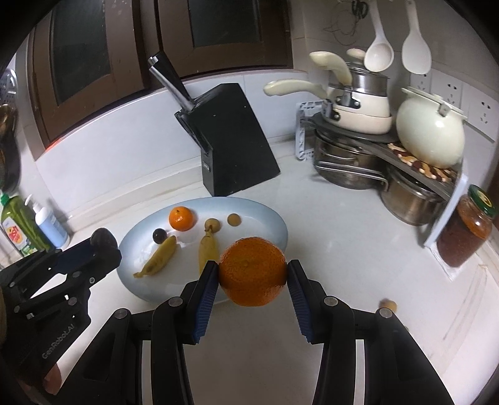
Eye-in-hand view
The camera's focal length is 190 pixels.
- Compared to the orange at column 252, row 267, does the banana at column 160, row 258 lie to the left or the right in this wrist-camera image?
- Left
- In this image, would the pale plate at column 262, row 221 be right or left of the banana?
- Right
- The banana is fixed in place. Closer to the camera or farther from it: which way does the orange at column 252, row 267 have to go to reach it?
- Farther
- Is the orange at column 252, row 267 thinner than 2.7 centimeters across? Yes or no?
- No
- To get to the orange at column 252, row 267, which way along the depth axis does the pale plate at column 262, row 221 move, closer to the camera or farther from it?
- Closer
